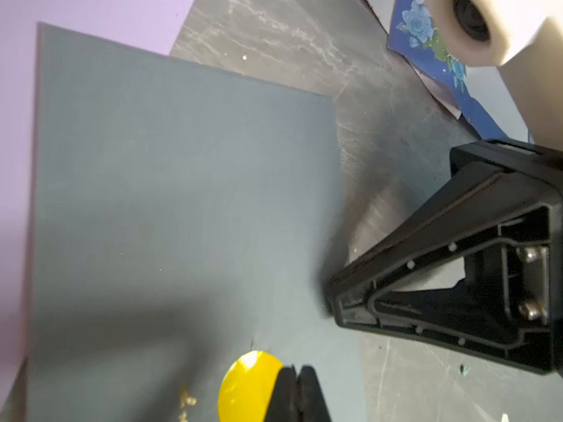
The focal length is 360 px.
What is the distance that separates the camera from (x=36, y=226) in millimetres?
93

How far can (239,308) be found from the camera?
0.122 meters

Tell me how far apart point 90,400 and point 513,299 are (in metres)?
0.137

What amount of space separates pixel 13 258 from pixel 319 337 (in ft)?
0.320

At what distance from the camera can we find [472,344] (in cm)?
13.3

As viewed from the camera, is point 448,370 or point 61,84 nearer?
point 61,84

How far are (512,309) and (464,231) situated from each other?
0.037m

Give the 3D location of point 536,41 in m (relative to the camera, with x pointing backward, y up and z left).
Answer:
(-0.106, 0.050, -0.081)

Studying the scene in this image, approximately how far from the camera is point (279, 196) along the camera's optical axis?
0.137 metres

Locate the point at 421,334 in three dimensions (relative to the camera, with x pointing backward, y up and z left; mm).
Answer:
(-137, -43, -53)

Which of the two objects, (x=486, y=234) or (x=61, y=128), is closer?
(x=61, y=128)

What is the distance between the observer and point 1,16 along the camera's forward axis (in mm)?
94

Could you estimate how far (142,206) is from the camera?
0.108m

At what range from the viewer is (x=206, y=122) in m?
0.123

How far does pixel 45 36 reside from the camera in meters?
0.099

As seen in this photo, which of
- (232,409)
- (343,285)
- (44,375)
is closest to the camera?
(44,375)

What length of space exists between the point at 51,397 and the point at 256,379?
5.7cm
